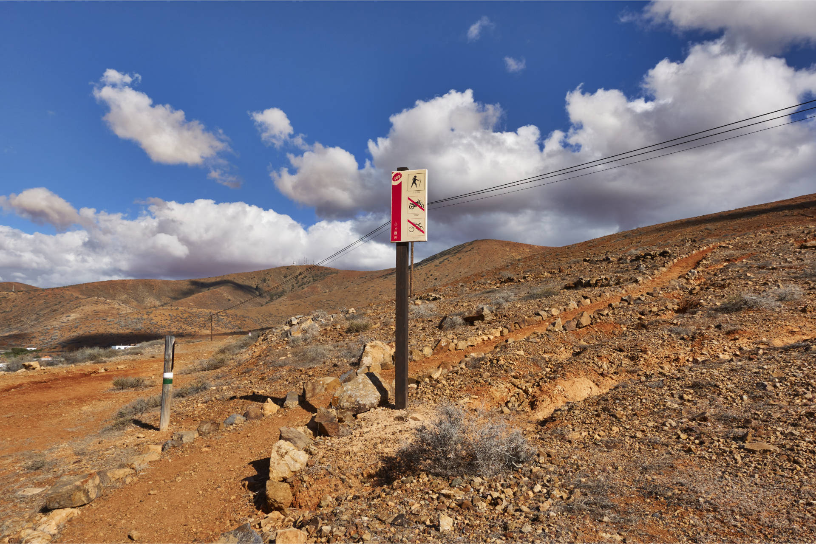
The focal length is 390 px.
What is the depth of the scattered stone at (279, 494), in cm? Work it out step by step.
Opposite edges: (278, 481), (278, 510)
True size: about 33.4 cm
Size in the image = 510 - 481 = 29 px
Distance = focal length * true size / size in the image = 390 * 33.4 / 29 = 449.2 cm
